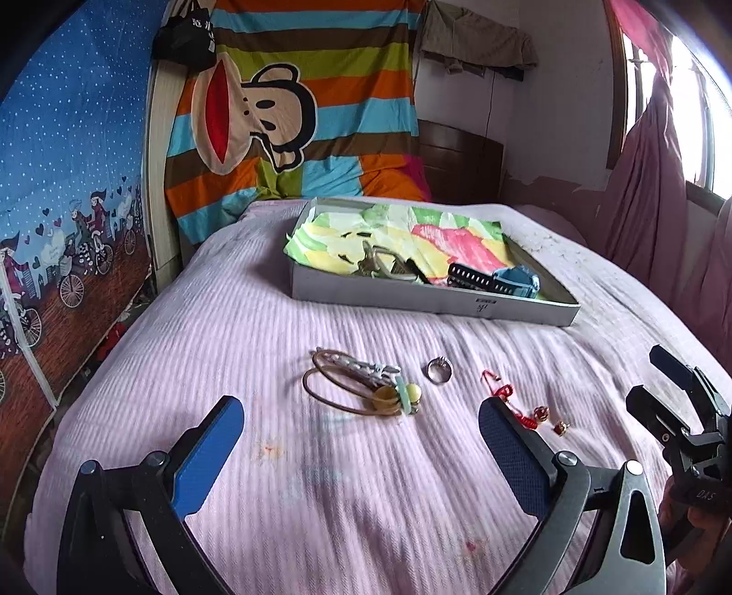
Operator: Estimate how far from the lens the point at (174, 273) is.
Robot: about 121 cm
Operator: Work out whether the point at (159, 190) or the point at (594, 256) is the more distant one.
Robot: the point at (159, 190)
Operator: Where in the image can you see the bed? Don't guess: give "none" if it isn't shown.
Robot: (229, 321)
